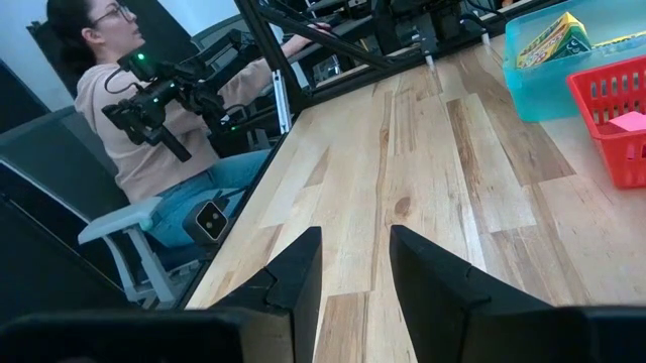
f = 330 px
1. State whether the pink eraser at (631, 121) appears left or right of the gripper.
Right
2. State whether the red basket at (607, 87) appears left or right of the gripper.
Right
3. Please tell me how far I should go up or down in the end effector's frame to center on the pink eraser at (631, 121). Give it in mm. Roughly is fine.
9 millimeters up
